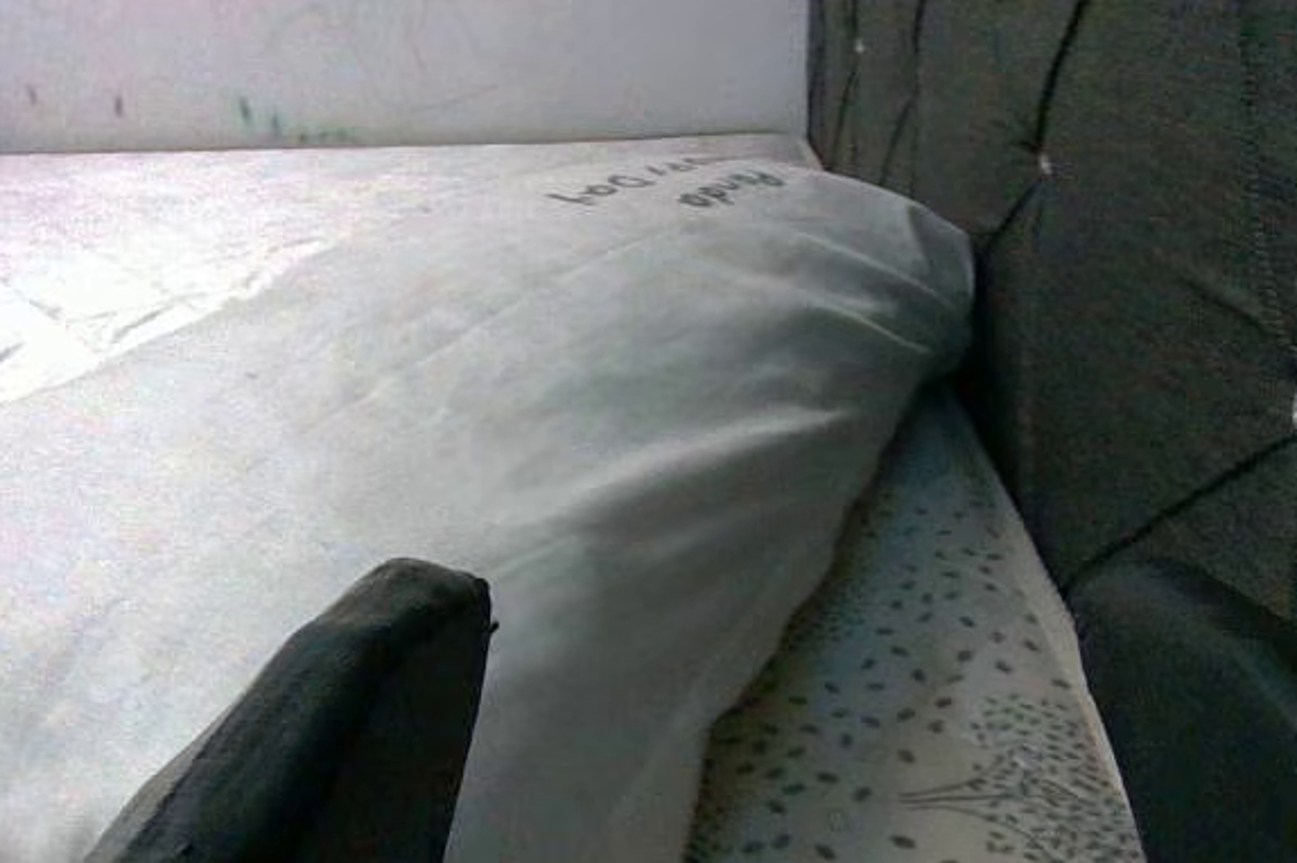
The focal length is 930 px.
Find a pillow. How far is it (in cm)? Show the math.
Location: (613, 385)
Endpoints: (96, 373), (723, 708)
Apparent span = √((723 - 96)² + (708 - 373)²) = 711 px
True span ≈ 22.6 cm
Depth = focal length × true span / apparent span = 930 × 22.6 / 711 = 29.6 cm
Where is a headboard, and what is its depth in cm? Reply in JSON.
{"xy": [1191, 186], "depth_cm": 29.8}
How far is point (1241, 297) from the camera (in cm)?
27.4
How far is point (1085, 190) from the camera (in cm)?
37.7
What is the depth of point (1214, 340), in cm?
28.9
